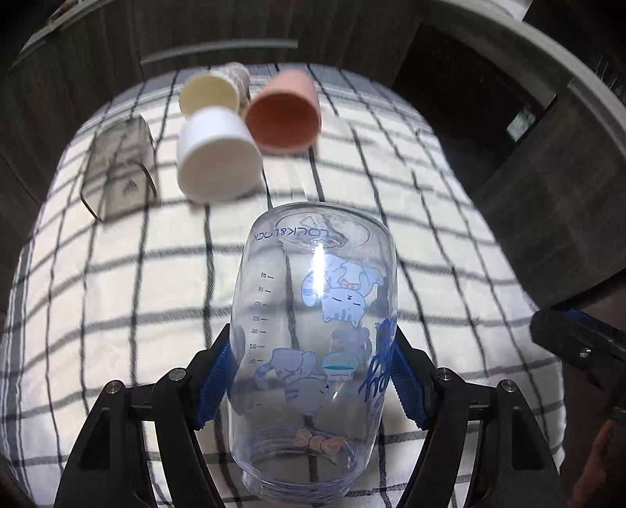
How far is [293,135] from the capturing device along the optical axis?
214mm

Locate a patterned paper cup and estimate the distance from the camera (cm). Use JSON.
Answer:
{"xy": [213, 93], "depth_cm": 19.1}

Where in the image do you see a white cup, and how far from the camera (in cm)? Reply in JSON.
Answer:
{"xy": [215, 156], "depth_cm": 14.8}

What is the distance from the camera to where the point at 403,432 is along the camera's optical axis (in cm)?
13.9

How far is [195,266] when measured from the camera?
165mm

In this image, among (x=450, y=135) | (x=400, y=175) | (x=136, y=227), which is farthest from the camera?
(x=450, y=135)

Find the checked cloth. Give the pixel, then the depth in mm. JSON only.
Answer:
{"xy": [117, 312], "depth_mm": 137}

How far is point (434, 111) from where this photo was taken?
572 mm

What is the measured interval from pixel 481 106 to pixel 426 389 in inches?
26.89

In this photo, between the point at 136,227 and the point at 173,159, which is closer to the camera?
the point at 136,227

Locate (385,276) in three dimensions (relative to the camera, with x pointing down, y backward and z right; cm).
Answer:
(0.4, -8.4, 2.7)

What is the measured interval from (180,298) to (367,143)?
0.846 feet

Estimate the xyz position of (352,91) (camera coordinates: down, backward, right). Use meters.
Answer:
(-0.288, -0.317, 0.069)

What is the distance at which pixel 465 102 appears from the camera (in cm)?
44.0

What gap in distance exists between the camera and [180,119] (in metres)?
0.23

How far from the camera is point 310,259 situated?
0.257 feet

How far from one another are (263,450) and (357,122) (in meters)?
0.34

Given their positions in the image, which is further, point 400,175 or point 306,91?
point 400,175

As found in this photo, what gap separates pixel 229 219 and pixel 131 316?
11.1 cm

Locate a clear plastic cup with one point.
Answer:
(313, 351)

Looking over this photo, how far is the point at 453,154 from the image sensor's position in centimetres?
55.3

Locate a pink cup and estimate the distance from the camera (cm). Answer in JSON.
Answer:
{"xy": [285, 113], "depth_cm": 19.9}
